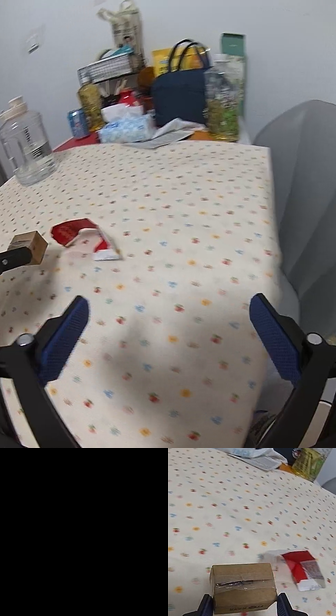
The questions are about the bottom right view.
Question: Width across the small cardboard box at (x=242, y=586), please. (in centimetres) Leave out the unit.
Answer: 5

